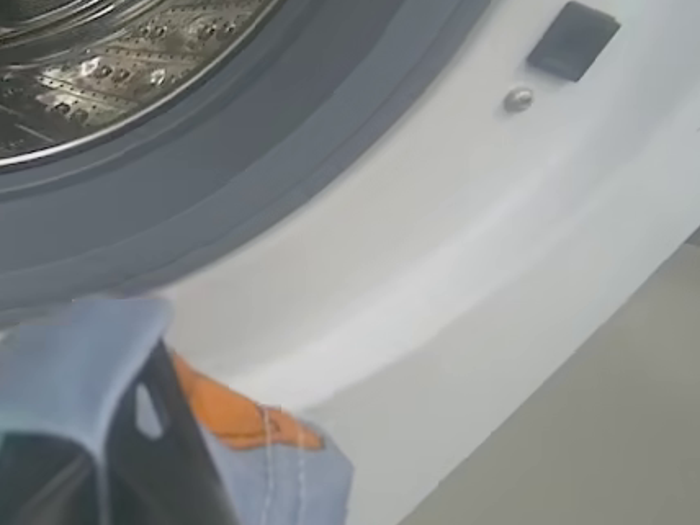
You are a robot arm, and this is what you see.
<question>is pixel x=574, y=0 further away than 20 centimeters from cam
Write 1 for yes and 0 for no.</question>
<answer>1</answer>
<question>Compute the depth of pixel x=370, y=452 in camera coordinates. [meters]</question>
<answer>The camera is separated from pixel x=370, y=452 by 0.37 meters.</answer>
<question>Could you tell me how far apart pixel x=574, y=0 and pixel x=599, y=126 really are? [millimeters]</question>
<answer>Going straight from pixel x=574, y=0 to pixel x=599, y=126 covers 49 millimeters.</answer>
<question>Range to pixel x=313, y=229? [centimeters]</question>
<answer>Along the camera's viewing axis, pixel x=313, y=229 is 29 centimeters out.</answer>
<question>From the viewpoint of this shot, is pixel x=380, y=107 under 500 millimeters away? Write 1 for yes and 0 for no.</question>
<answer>1</answer>
